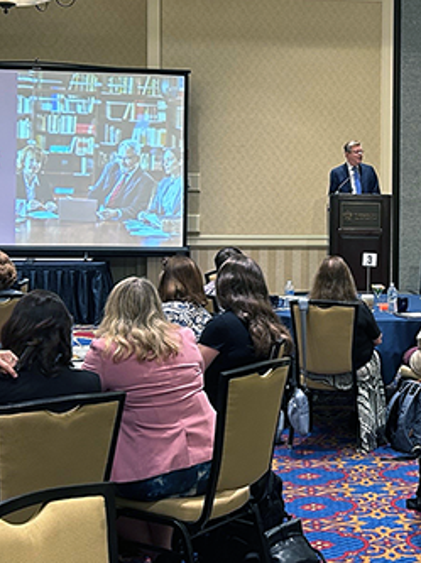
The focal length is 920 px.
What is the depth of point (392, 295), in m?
6.566
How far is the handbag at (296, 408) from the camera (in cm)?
445.3
